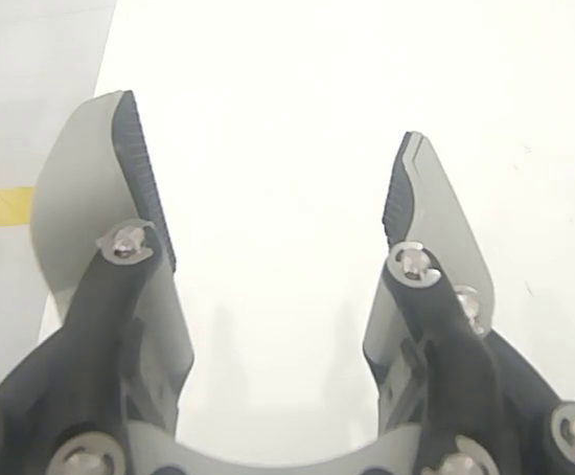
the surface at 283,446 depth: 265 millimeters
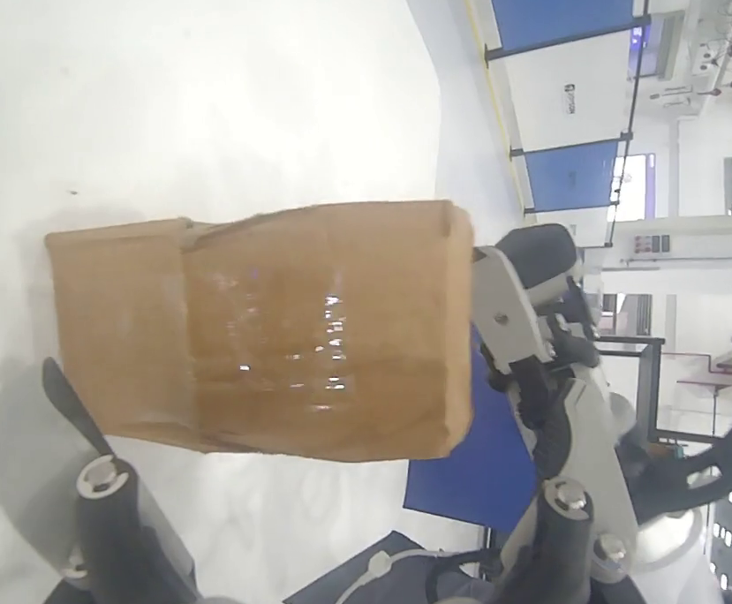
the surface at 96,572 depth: 63 millimeters
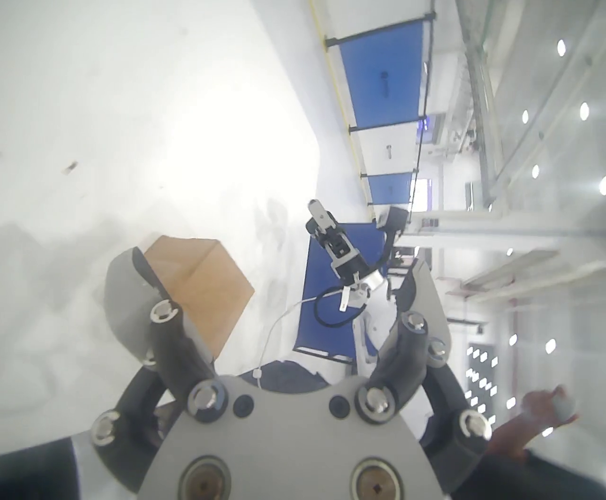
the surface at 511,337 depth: 5419 millimeters
